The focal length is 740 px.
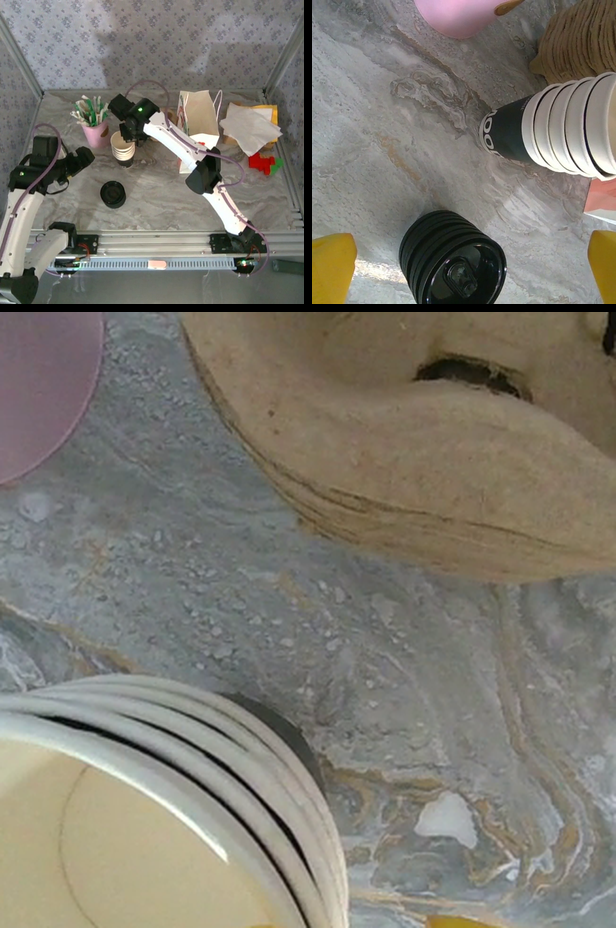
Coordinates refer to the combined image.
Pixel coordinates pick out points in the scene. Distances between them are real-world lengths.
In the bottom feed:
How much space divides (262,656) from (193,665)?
0.94 inches

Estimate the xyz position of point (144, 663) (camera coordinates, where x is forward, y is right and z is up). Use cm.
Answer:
(26.0, -5.6, -1.6)

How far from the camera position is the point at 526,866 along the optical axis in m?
0.244

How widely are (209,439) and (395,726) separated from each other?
11.7cm

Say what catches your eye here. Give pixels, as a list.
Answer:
- top cup [31,885]

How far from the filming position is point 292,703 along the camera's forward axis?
25.4 cm

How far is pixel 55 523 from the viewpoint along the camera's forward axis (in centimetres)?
26.4

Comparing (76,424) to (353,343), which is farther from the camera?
(76,424)

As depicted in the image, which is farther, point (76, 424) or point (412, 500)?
point (76, 424)

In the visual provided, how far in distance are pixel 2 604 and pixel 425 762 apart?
0.517ft

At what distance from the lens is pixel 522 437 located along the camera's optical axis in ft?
0.333

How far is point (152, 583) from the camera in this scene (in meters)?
0.260

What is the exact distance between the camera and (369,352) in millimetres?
139

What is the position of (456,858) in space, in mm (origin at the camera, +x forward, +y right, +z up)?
(247, 51, -83)

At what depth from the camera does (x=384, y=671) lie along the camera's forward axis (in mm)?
250

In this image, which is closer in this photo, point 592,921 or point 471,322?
point 471,322

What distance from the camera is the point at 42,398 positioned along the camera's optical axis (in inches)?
9.25
